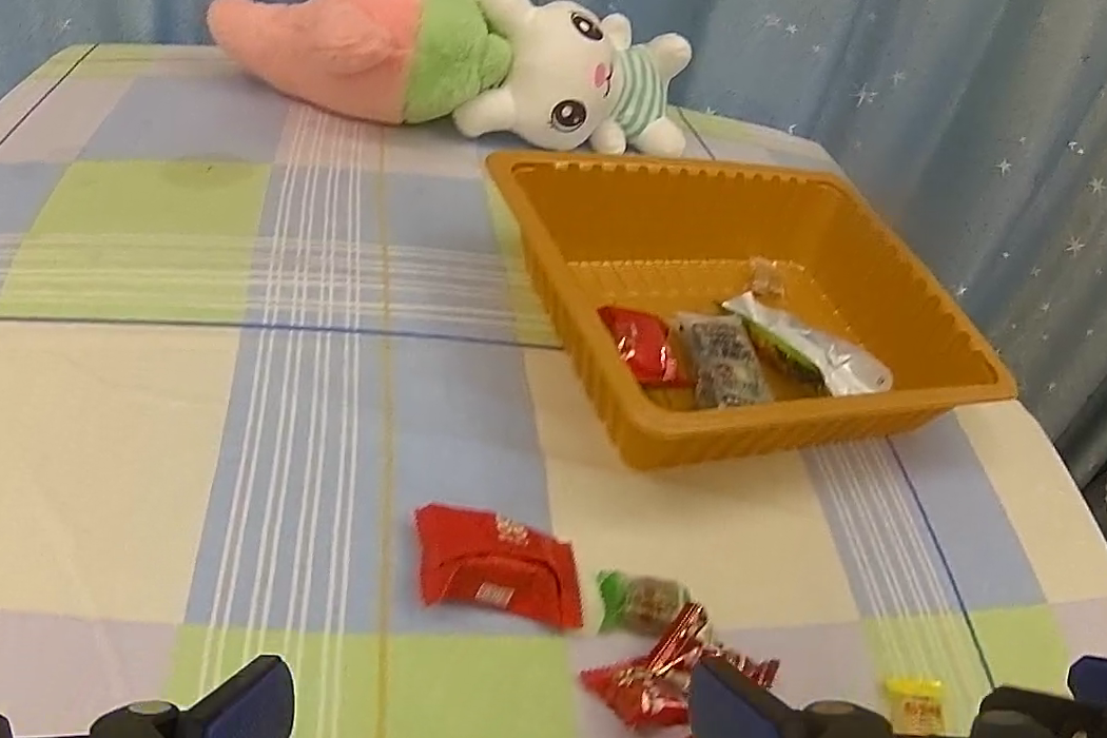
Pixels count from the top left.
To place the orange plastic tray located at (657,235) at the red snack packet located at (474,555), the robot would have to move it horizontally to the left in the image.
Pushing the orange plastic tray located at (657,235) to the red snack packet moves it, in depth from the camera, closer
In this shot, the vertical image direction of the orange plastic tray located at (657,235) with respect to the red snack packet is up.
